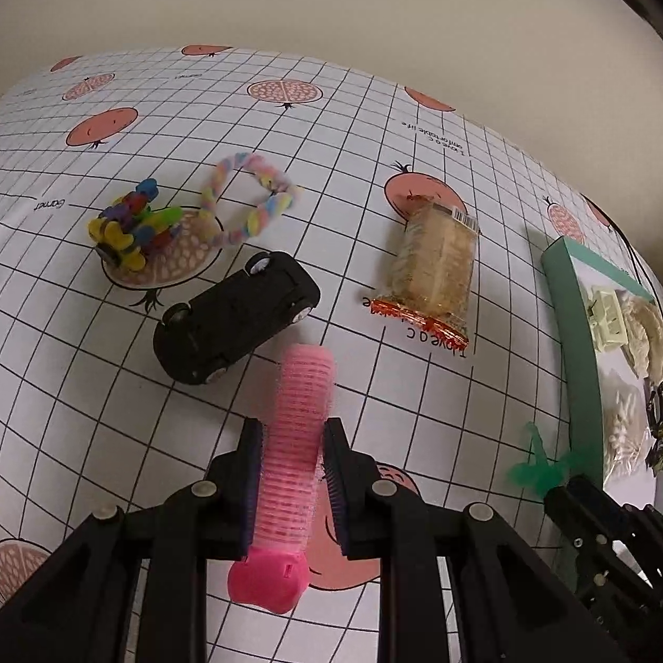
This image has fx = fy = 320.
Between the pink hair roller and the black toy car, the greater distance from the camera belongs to the black toy car.
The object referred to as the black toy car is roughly 0.074 m long.
